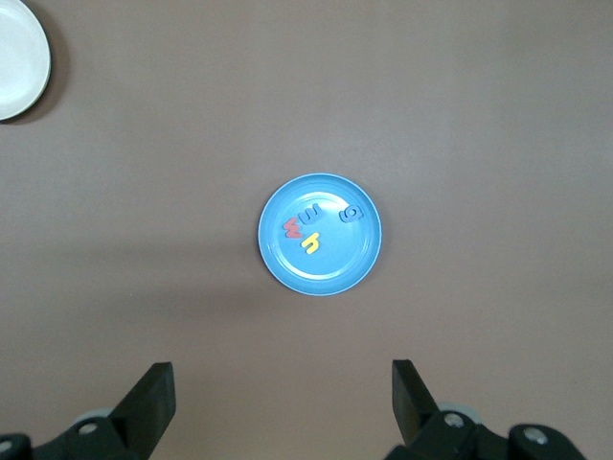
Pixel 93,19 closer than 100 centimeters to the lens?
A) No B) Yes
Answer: B
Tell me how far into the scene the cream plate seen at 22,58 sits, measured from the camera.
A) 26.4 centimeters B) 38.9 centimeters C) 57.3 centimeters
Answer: C
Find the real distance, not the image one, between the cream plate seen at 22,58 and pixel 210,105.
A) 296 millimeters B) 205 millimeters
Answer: A
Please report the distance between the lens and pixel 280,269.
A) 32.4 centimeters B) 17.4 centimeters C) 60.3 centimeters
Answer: C
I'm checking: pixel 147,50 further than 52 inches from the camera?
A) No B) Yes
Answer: A
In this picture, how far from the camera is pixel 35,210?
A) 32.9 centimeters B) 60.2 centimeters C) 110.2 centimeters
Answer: B
